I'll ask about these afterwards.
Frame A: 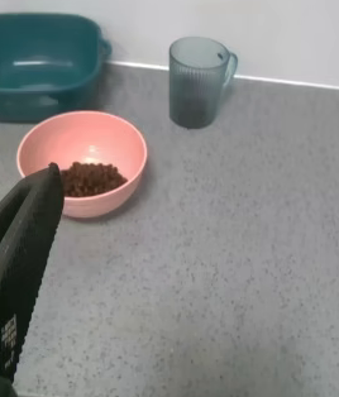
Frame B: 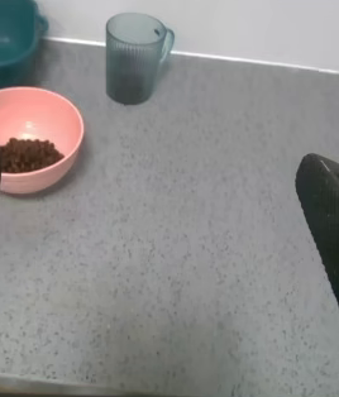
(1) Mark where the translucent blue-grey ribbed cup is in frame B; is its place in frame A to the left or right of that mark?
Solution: Right.
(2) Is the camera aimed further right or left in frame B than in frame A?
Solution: Right.
